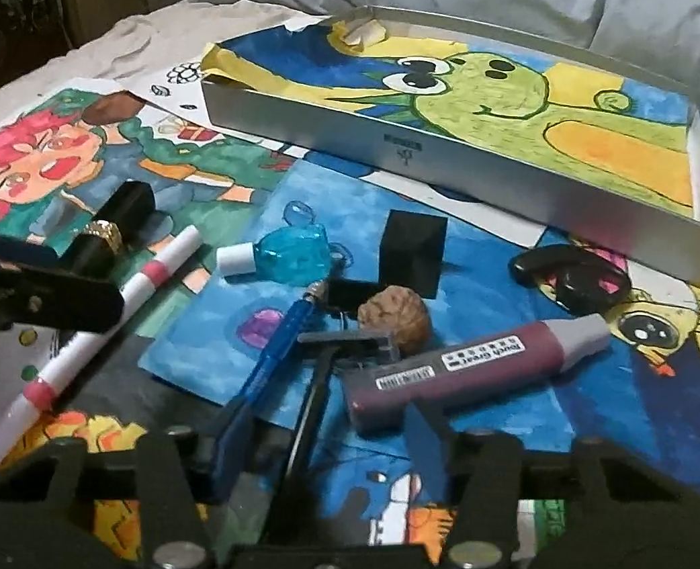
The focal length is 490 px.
the spot at (647,44) depth from viewpoint: 35.0cm.
closer to camera (the spot at (283,537) vs the spot at (567,375)): The spot at (283,537).
farther from lens, the spot at (347,31) or the spot at (615,322): The spot at (347,31).
estimated depth of the spot at (214,318): 23.1cm.
the spot at (535,543) camera depth: 13.7cm.
measured distance the spot at (535,543) to the spot at (647,44): 41.9cm.
